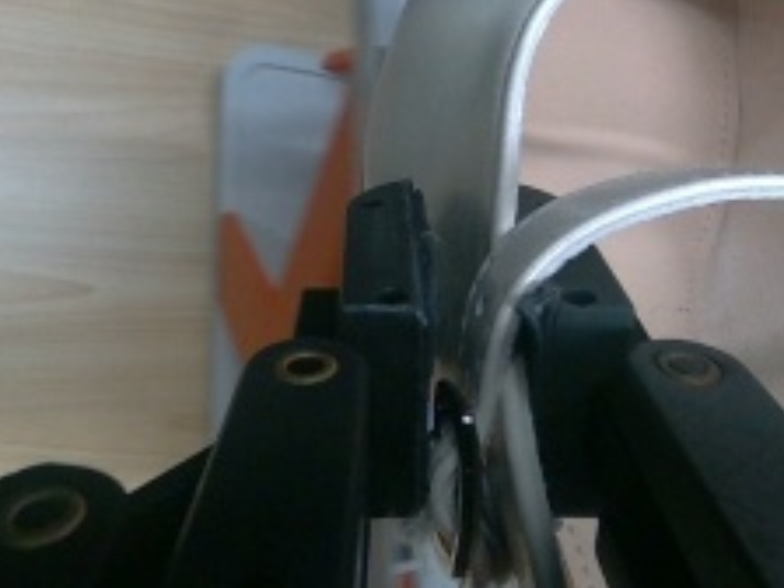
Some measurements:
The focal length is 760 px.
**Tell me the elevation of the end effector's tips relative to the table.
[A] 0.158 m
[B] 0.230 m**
B

